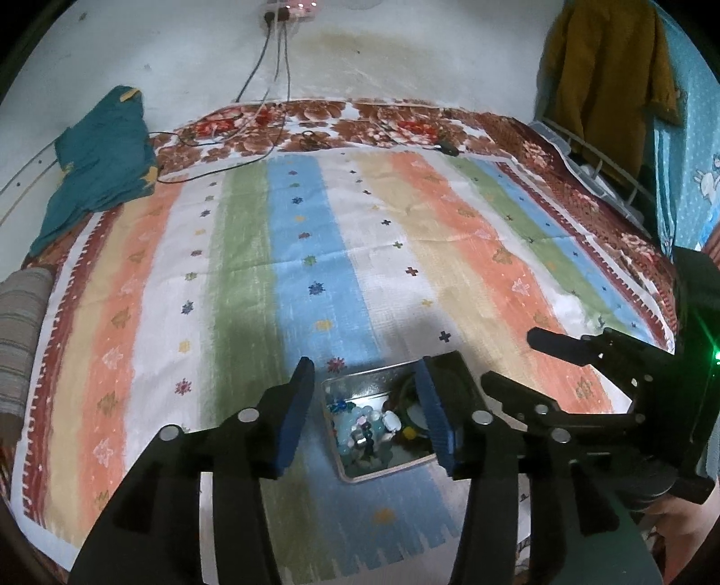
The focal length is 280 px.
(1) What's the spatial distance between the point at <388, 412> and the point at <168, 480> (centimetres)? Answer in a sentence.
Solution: The distance of the point at <388, 412> from the point at <168, 480> is about 23.8 centimetres.
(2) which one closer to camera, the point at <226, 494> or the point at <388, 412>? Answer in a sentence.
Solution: Measured from the camera, the closer of the point at <226, 494> and the point at <388, 412> is the point at <226, 494>.
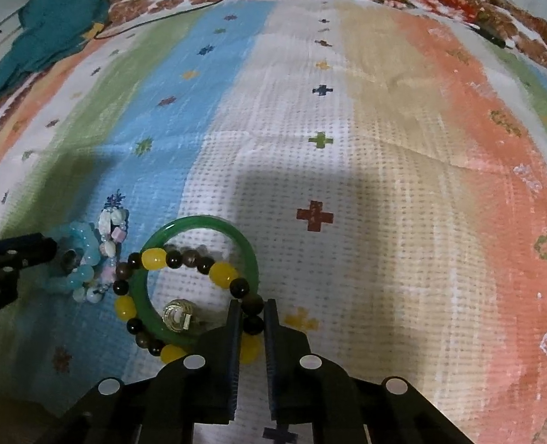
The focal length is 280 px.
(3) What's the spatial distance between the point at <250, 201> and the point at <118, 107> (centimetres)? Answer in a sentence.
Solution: The distance of the point at <250, 201> from the point at <118, 107> is about 20.6 centimetres.
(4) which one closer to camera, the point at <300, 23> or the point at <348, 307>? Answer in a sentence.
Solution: Measured from the camera, the closer of the point at <300, 23> and the point at <348, 307> is the point at <348, 307>.
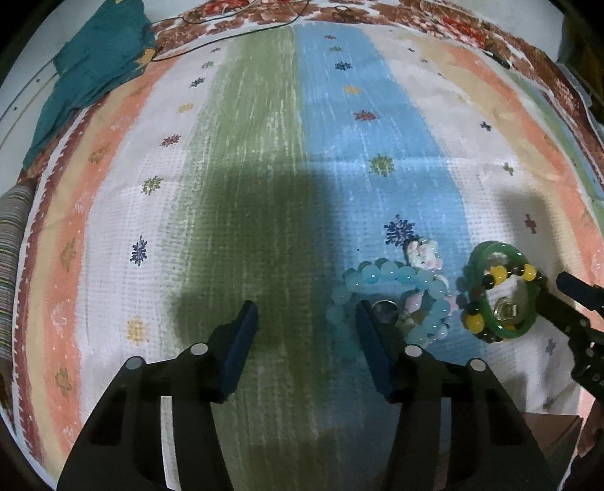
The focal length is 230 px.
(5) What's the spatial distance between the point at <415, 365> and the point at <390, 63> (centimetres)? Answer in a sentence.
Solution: The distance of the point at <415, 365> from the point at <390, 63> is about 33.9 centimetres.
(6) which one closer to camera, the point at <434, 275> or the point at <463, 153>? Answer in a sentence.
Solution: Measured from the camera, the closer of the point at <434, 275> and the point at <463, 153> is the point at <434, 275>.
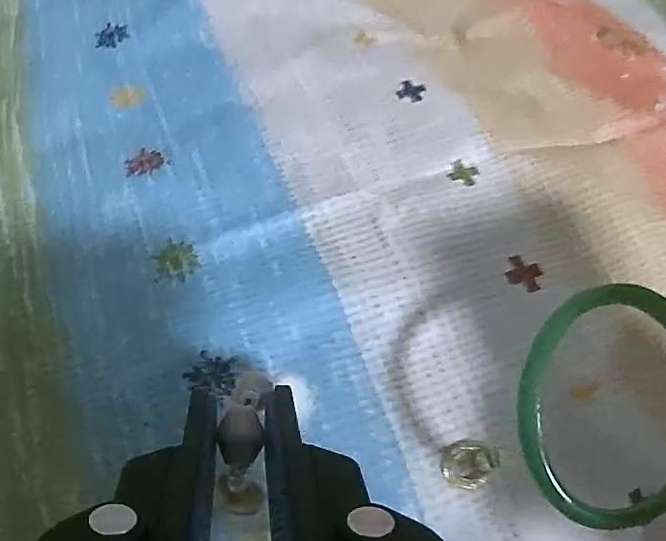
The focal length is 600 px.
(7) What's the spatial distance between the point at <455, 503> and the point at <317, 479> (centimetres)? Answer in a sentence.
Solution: The distance of the point at <455, 503> from the point at <317, 479> is about 13.4 centimetres.
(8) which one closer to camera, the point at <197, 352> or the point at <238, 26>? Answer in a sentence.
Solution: Measured from the camera, the closer of the point at <197, 352> and the point at <238, 26> is the point at <197, 352>.
